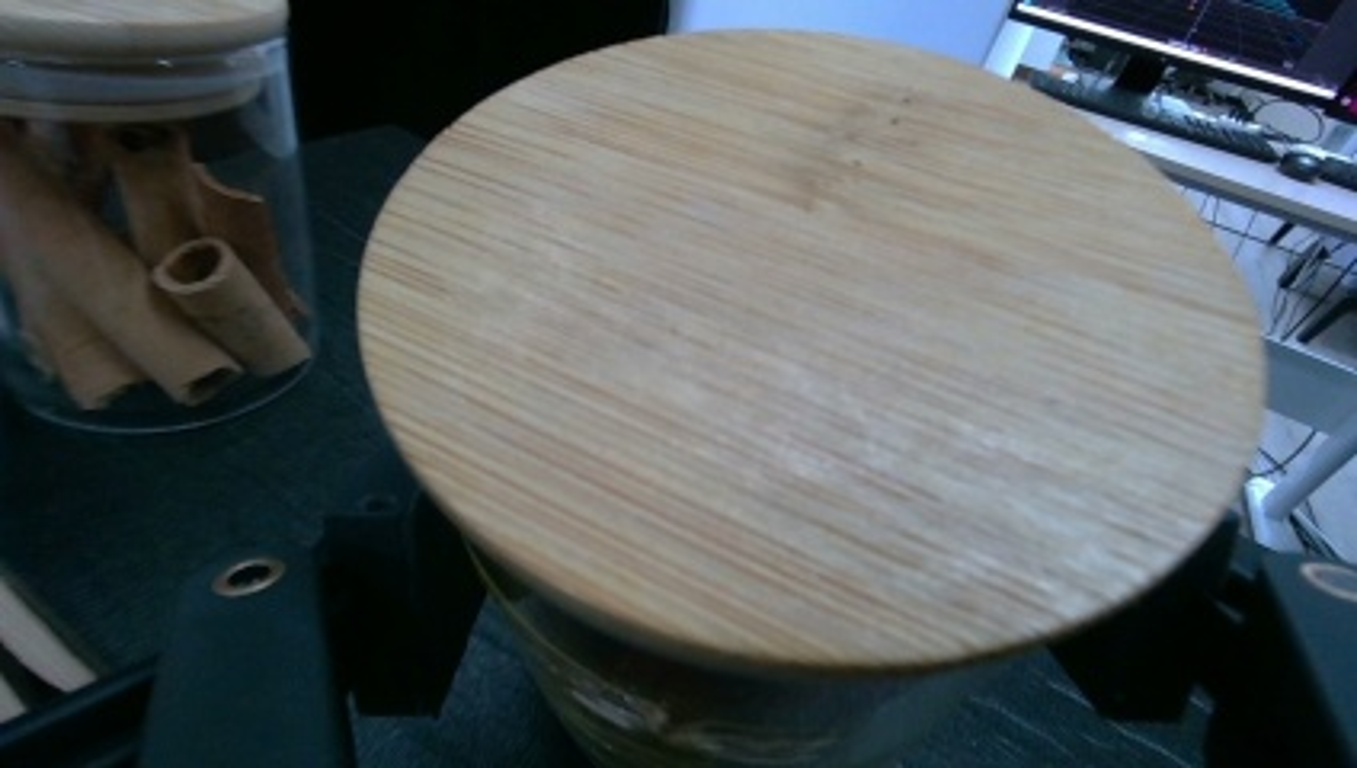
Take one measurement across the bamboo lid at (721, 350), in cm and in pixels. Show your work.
True size ≈ 5.6 cm
Edge pixels: (363, 350), (1262, 350)
Size in the image = 1262 - 363 = 899 px
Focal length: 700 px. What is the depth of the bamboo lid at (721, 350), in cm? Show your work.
Distance = focal length * true size / size in the image = 700 * 5.6 / 899 = 4.4 cm
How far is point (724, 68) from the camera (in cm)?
6.2
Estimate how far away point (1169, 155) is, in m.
1.16
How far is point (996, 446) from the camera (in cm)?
3.9
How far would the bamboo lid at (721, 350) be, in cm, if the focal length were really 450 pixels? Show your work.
Distance = focal length * true size / size in the image = 450 * 5.6 / 899 = 2.8 cm
